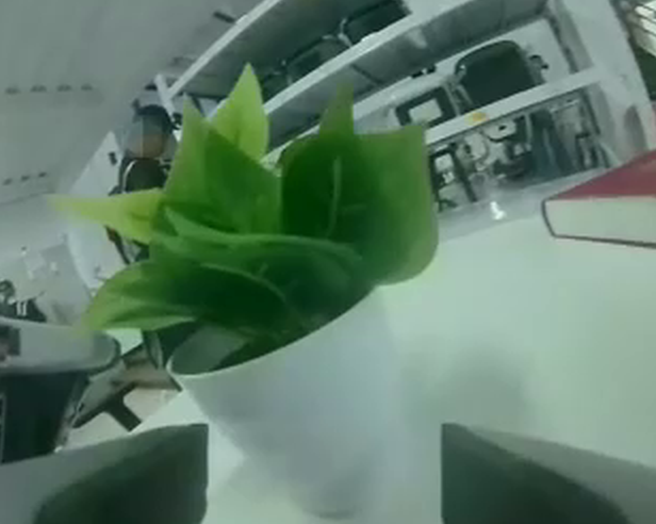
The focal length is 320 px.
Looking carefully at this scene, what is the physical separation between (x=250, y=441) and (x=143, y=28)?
2990mm

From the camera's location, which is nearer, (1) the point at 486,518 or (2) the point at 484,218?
(1) the point at 486,518

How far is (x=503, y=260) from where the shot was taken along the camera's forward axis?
14.51 inches

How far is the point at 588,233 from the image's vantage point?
0.296 meters

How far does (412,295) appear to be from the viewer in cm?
39.2

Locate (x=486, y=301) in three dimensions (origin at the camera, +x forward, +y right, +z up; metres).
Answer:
(0.293, 0.155, -0.038)

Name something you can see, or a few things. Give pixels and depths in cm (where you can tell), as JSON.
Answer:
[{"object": "leaves", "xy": [269, 216]}, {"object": "white pot", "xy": [322, 437], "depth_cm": 11.8}]

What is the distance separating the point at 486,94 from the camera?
1089 millimetres

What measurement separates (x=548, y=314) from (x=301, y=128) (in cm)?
187.2

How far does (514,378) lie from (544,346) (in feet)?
0.122

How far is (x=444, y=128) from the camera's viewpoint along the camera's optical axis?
108.4 centimetres

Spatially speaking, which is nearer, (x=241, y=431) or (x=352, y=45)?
(x=241, y=431)

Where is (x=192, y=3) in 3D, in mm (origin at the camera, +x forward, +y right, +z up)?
(1913, -989, 1946)

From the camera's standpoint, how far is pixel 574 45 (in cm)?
112.4

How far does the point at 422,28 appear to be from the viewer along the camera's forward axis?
3.483 feet

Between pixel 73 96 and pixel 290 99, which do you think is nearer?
pixel 290 99

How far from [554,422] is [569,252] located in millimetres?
247

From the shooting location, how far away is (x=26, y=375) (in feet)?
0.512
